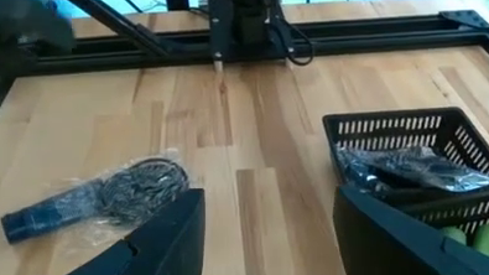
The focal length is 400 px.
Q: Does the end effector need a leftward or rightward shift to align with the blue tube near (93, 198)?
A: My answer: left.
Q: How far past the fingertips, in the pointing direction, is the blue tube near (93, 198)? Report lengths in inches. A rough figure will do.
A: Still 11 inches.
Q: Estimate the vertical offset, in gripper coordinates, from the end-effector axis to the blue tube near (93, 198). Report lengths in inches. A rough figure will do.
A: It's 6 inches down.
